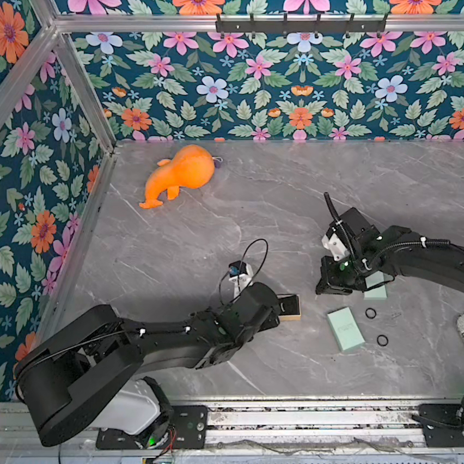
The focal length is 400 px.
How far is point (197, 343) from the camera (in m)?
0.596
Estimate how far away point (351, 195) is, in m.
1.101
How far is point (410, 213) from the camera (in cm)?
107.2
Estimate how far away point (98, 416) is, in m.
0.465
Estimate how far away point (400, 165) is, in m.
1.176
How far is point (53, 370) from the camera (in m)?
0.446
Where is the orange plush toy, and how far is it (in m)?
(193, 166), 1.083 m
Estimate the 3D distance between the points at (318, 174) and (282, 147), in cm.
14.9
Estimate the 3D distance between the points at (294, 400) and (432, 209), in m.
0.594
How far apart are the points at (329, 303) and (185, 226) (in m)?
0.414
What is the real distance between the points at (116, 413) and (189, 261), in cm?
45.5
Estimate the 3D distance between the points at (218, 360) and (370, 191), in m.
0.643
